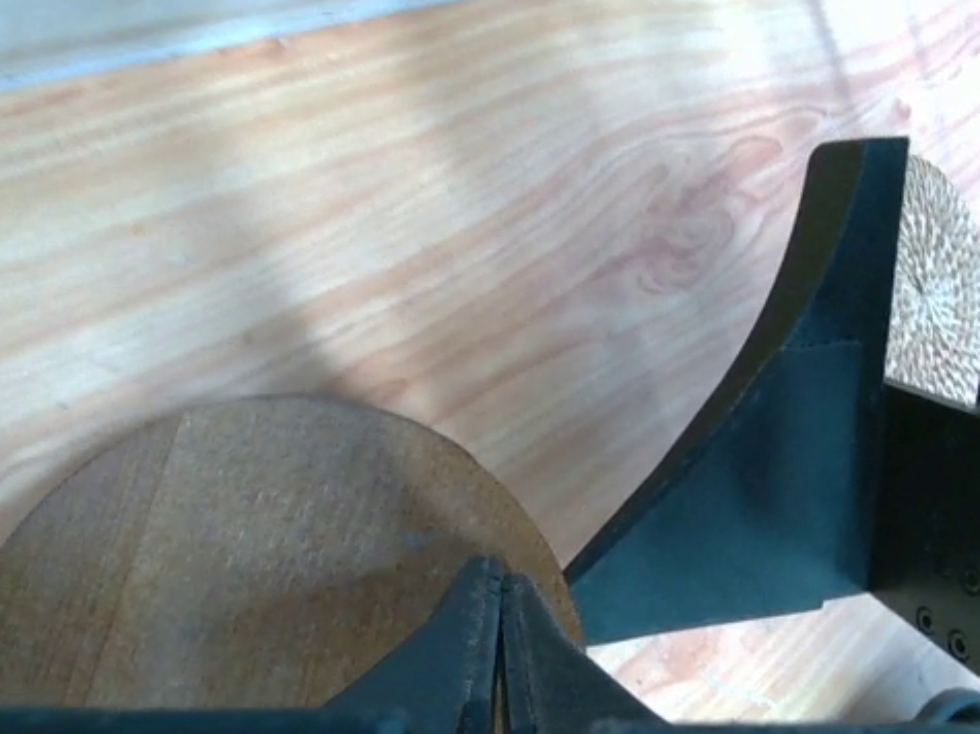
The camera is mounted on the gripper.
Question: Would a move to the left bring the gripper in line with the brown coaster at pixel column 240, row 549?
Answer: Yes.

